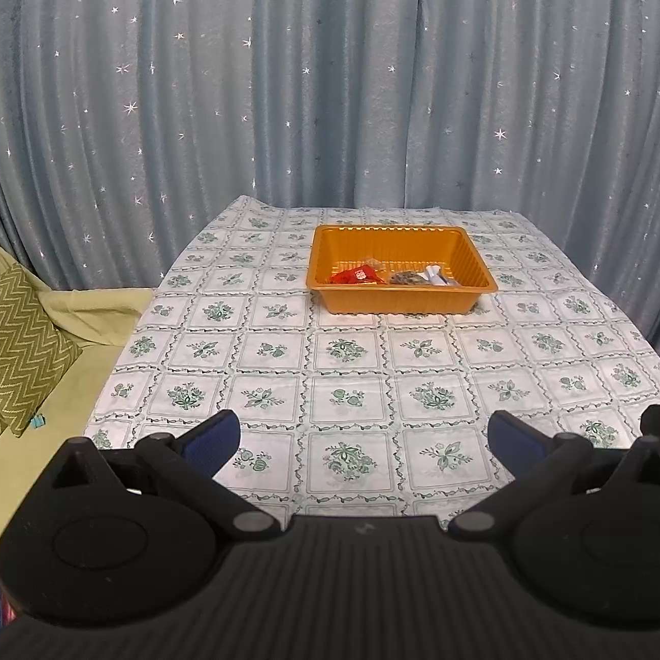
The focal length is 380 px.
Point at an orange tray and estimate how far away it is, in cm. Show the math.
Location: (400, 303)
Edges: (308, 269), (488, 270)
Size in pixels = sqrt((488 - 308)^2 + (270 - 269)^2) = 180 px
Real size: about 27.5 cm
Distance = focal length * real size / size in pixels = 380 * 27.5 / 180 = 58.1 cm
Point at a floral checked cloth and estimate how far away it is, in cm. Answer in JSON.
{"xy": [354, 356], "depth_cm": 50.2}
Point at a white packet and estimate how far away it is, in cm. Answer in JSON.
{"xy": [438, 275], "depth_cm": 62.0}
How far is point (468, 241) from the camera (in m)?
0.64
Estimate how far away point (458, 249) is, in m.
0.66
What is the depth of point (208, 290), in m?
0.61
